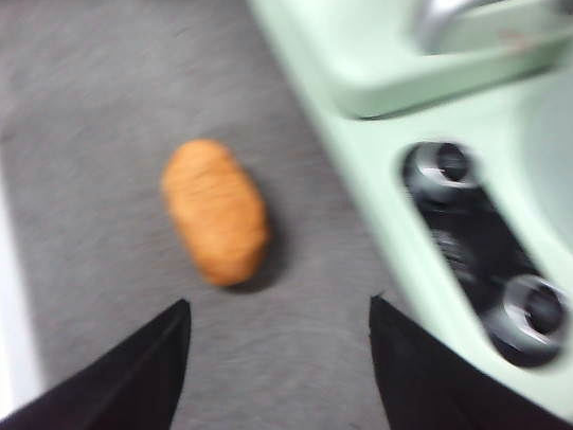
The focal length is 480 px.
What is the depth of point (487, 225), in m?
0.270
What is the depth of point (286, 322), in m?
0.290
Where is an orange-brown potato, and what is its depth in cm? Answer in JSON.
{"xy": [214, 203], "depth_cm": 27.0}
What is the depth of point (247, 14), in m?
0.394
